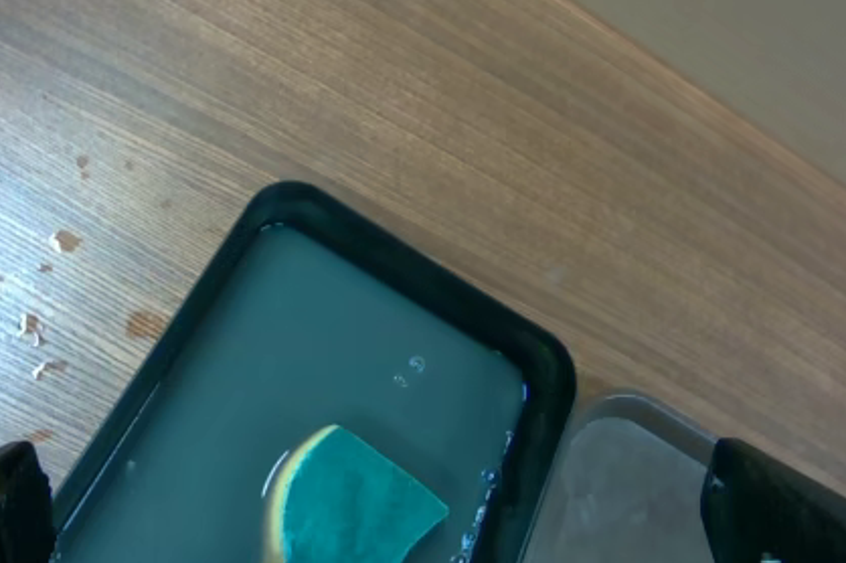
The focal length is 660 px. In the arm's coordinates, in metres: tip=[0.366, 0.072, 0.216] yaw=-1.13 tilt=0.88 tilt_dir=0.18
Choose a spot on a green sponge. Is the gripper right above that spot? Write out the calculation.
Green sponge: at (351, 509)
Where the gripper would land: (222, 494)
Error right in the picture ≈ 0.052 m
Error up in the picture ≈ -0.005 m
Picture right, in the arm's axes = (cos(yaw), sin(yaw)) = (cos(-1.13), sin(-1.13)) = (0.427, -0.904)
Picture up, in the arm's axes = (-sin(yaw), cos(yaw)) = (0.904, 0.427)
Move = error right × picture right + error up × picture up = 0.052 × (0.427, -0.904) + (-0.005) × (0.904, 0.427) = (0.018, -0.049) m
New position = tip + move = (0.366, 0.072) + (0.018, -0.049) = (0.384, 0.023) m
Distance to move = √(0.018² + (-0.049)²) = 0.052 m
Lined up (within 0.02 m)? 0.052 ≥ 0.02, so no
